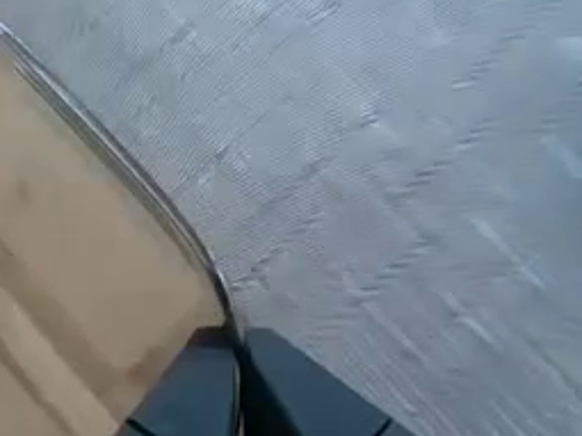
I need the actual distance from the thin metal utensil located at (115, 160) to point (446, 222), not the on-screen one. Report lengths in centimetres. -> 9.4
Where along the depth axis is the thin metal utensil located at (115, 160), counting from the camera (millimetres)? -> 204
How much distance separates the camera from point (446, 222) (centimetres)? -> 21.5
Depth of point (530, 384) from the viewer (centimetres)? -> 20.8
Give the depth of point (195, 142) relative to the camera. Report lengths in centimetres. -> 20.9
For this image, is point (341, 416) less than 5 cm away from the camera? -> No.
